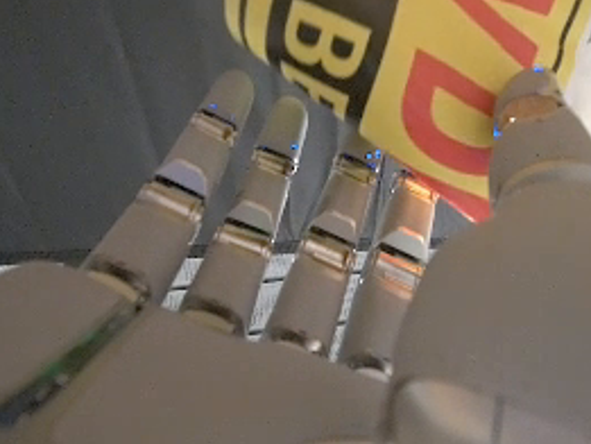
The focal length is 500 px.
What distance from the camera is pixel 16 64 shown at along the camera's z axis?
0.700m

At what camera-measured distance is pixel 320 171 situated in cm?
83.9

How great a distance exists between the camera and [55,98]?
73.5cm

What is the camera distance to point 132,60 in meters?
0.700

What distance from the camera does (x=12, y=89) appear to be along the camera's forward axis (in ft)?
2.370

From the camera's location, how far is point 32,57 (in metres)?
0.693

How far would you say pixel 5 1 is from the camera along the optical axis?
2.106ft

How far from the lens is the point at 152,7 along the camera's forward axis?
65.2 cm

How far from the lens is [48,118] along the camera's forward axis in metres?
0.757

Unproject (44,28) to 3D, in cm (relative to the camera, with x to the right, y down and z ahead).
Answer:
(-31.6, -22.7, 66.7)
